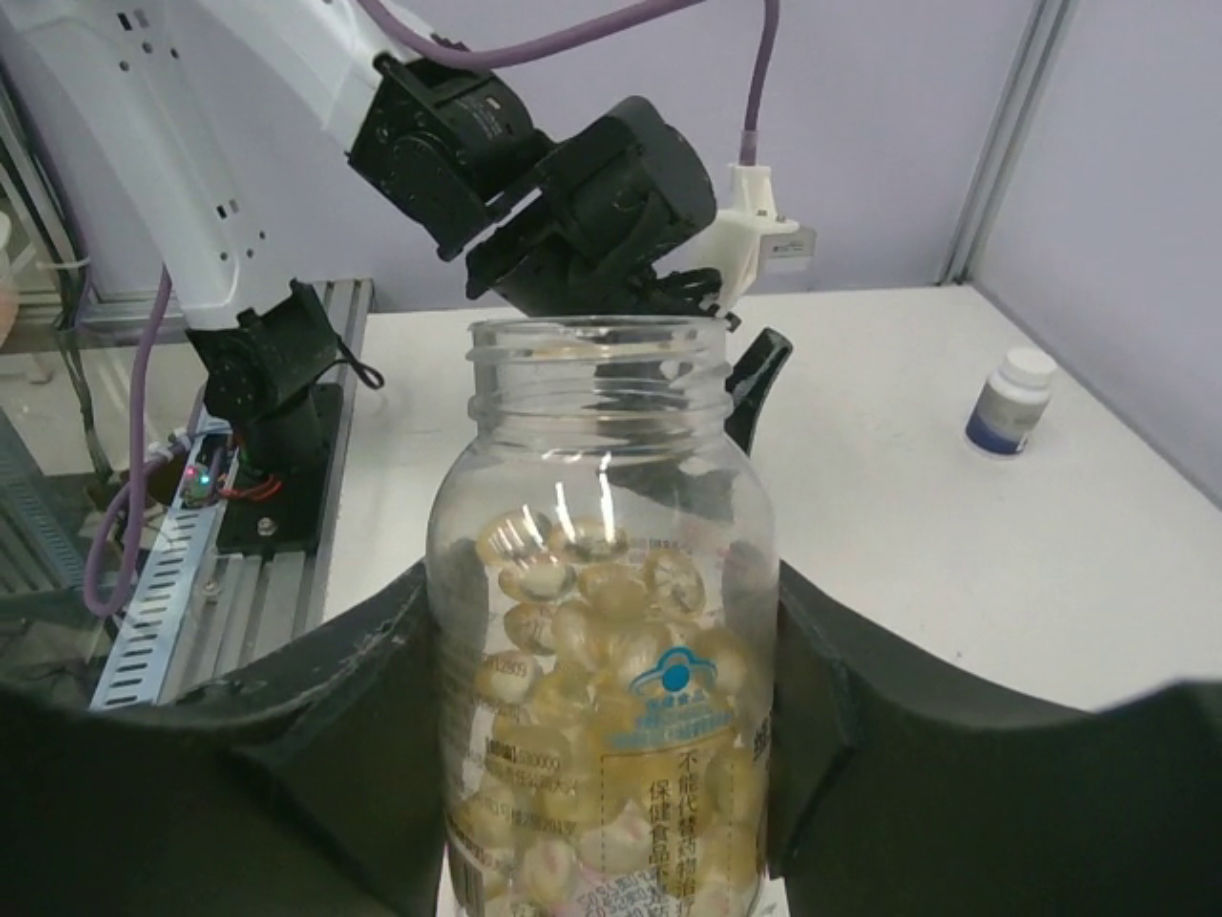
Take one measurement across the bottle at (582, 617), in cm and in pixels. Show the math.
Real span ≈ 4.6 cm
Endpoints: (436, 617), (774, 617)
Span in the image = 774 − 436 = 338 px
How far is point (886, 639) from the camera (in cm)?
9.3
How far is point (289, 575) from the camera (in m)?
0.514
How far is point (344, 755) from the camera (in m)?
0.074
